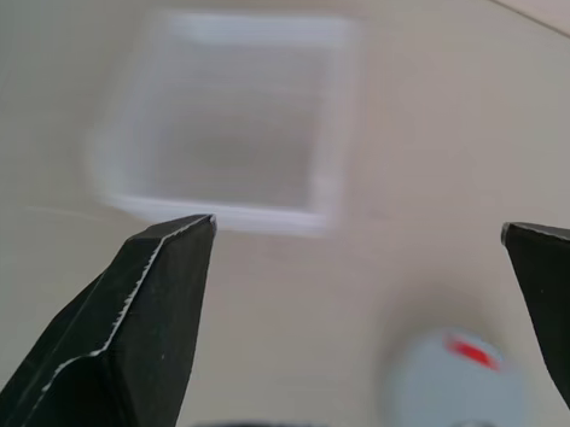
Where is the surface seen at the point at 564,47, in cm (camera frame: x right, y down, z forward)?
(16.8, -10.0, 26.8)

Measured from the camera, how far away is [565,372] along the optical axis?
8.0cm

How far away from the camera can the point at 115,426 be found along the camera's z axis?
2.56 inches

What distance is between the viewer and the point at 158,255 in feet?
0.248

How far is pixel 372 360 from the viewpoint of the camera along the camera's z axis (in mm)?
196

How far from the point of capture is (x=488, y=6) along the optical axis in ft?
0.964

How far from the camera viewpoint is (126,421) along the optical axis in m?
0.066

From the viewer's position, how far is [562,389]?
0.081 meters

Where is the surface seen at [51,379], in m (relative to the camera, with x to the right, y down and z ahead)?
(-0.027, 0.019, 0.058)

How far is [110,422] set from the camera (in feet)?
0.211

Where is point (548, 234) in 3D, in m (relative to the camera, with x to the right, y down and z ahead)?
(0.048, 0.004, 0.084)

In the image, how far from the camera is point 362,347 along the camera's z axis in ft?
0.650
